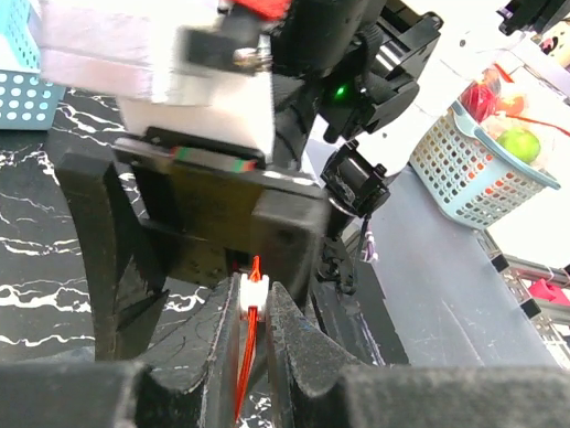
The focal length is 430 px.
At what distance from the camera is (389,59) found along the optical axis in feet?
0.83

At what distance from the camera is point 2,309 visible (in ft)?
1.06

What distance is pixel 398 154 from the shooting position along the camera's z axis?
1.699 ft

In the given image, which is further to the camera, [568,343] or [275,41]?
[568,343]

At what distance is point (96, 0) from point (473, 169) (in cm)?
86.3

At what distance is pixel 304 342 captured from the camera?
8.9cm

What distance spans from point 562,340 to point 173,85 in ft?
3.00

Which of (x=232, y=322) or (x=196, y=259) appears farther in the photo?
(x=196, y=259)

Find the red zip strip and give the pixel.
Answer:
(243, 376)

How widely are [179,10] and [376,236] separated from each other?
64.4 cm

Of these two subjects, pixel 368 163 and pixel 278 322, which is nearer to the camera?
pixel 278 322

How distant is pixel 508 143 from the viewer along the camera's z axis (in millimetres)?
833

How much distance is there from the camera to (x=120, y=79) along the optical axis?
0.11m

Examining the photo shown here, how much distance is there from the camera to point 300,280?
6.39 inches

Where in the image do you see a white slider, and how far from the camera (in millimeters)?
(253, 293), 139 millimeters

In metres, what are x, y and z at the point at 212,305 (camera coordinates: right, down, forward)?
(-0.020, 0.024, 0.114)

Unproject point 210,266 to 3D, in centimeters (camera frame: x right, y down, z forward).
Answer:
(-3.7, 2.6, 20.9)

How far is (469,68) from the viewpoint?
17.69 inches

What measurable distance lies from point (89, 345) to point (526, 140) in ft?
2.67
